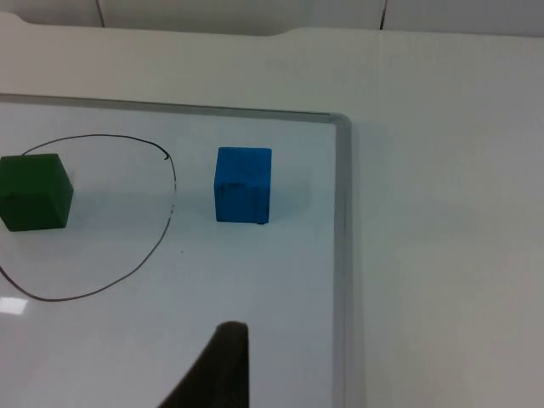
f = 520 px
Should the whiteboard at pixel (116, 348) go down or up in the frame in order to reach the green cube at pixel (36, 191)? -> up
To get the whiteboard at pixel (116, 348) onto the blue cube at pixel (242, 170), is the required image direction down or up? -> up
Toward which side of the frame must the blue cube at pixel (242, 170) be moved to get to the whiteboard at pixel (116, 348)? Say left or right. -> left
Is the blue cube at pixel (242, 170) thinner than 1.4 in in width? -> no
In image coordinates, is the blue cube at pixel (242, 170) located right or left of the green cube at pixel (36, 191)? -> right
